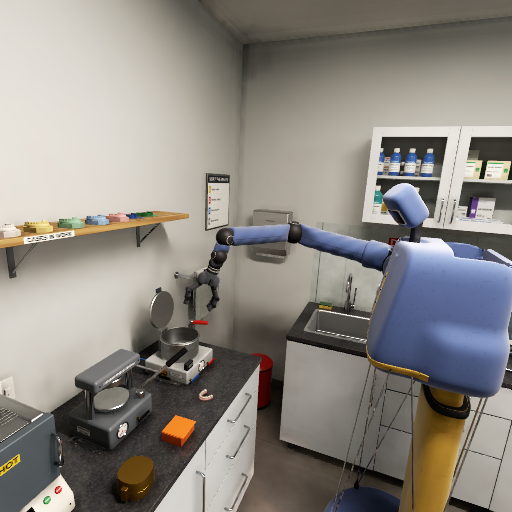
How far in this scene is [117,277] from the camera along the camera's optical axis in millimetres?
1522

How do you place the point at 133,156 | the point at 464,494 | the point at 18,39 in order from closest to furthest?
1. the point at 18,39
2. the point at 133,156
3. the point at 464,494

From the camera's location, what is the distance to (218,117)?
2.202m

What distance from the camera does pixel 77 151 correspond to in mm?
1244

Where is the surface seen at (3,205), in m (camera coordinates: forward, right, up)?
(1.026, -0.796, 0.159)

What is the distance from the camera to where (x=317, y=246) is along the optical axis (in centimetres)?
166.1

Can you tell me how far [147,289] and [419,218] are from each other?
133.4cm

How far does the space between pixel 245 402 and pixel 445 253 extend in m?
1.137

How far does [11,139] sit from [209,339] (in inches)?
72.37

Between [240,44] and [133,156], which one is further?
[240,44]

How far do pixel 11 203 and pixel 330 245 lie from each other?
129.6 centimetres

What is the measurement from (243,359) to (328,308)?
965mm

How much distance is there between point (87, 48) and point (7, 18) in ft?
0.944

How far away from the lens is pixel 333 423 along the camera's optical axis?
2021 mm

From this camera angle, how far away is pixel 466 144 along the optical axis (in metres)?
1.758

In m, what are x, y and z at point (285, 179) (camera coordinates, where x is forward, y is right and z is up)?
(2.481, 0.225, 0.583)

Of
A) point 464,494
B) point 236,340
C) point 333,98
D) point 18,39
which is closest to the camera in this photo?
point 18,39

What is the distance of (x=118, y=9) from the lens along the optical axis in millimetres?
1336

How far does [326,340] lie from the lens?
1968 mm

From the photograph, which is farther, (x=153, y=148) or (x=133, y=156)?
(x=153, y=148)

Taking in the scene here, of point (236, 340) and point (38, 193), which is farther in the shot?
point (236, 340)

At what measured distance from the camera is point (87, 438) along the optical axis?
3.722 ft

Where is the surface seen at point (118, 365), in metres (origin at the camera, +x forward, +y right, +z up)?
(1.173, -0.495, -0.395)
